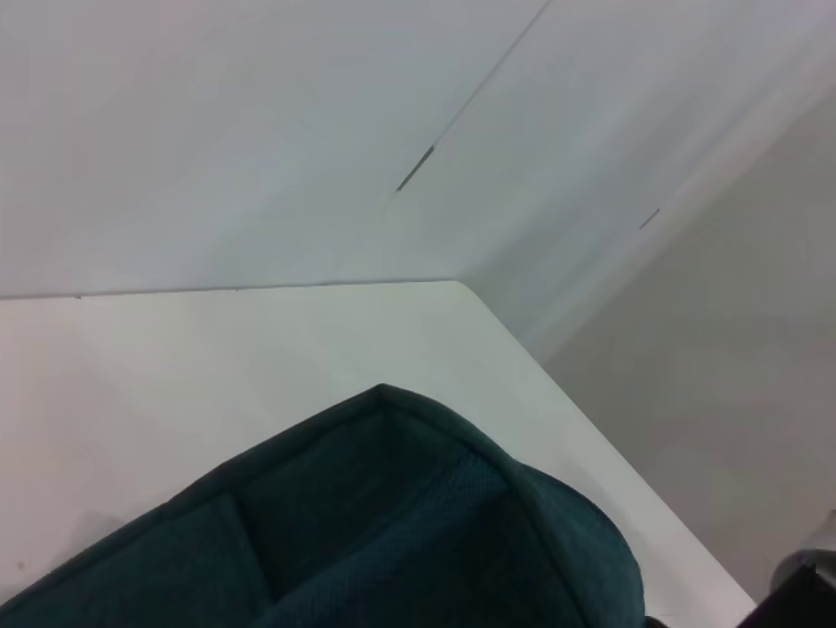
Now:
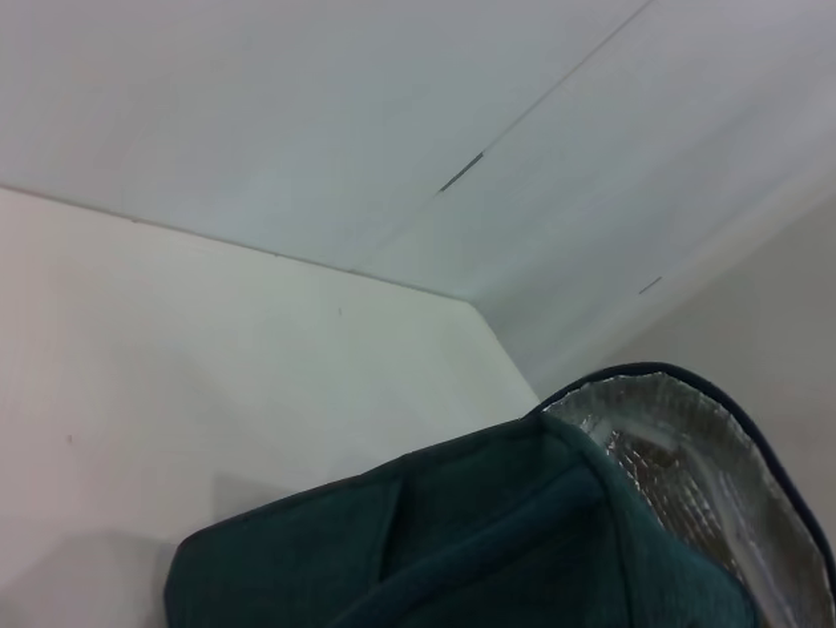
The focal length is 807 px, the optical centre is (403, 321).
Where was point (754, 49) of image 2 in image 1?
out of view
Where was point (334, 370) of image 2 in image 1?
[308, 396]
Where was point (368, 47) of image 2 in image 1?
[280, 80]
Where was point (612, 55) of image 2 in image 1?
[551, 28]
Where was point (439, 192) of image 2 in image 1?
[395, 191]
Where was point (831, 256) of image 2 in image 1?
[831, 162]
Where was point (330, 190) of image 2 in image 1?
[277, 215]
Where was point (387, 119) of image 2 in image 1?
[320, 139]
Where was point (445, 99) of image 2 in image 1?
[378, 108]
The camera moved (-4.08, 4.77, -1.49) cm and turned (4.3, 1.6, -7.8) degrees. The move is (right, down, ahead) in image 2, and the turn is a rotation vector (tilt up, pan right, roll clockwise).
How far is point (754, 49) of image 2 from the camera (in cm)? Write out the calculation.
Match in image 1: out of view, so can't triangulate
Depth by eye ~ 69.9 cm
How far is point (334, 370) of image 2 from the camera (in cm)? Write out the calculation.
Match in image 1: (308, 396)
Lens distortion: small
With the camera's turn undone = (308, 396) rotated by (-4.3, -1.6, 7.8) degrees = (271, 442)
Disparity in y = 442 - 370 = 72 px
Pixels from centre = 442 - 321 = 121 px
Depth = (focal length * move down - pixels from centre * move ahead) / disparity = (807 * 4.77 - 121 * (-1.49)) / 72 = (3849.39 - (-180.29)) / 72 = 4029.68 / 72 = 56.0 cm
